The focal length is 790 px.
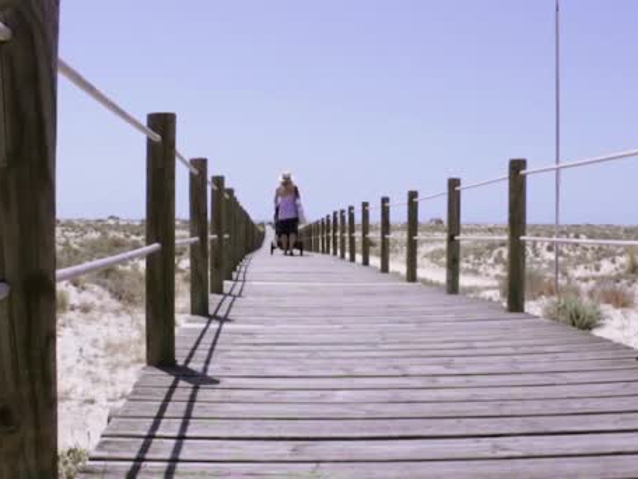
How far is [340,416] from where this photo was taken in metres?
2.73

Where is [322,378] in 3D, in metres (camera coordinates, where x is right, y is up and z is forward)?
(0.01, -0.58, 3.31)

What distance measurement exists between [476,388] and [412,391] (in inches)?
10.4

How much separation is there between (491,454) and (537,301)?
911 cm

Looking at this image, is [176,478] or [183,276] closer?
[176,478]

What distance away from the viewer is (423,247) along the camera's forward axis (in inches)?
1776

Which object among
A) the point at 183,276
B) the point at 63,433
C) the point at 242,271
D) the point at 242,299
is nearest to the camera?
the point at 63,433

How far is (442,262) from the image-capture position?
29.5m

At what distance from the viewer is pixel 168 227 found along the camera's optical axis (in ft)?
11.6

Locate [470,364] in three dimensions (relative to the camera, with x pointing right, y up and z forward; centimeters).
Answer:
(69, -57, 363)

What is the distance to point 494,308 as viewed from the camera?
581 centimetres

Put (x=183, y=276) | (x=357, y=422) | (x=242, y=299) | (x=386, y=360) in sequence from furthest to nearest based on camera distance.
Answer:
(x=183, y=276) > (x=242, y=299) > (x=386, y=360) > (x=357, y=422)

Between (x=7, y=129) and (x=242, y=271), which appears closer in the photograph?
(x=7, y=129)

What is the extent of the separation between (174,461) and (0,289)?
851 millimetres

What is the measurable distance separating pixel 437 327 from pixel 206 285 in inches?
59.5

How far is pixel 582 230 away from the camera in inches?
2497

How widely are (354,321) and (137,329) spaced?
12.5ft

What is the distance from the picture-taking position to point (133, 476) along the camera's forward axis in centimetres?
213

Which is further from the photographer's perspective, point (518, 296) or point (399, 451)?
point (518, 296)

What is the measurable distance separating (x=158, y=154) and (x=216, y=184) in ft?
12.0

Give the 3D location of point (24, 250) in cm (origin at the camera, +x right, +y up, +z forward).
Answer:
(-63, -2, 168)

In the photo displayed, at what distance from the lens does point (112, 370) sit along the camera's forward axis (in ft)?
21.5

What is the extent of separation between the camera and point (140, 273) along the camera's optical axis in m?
12.5
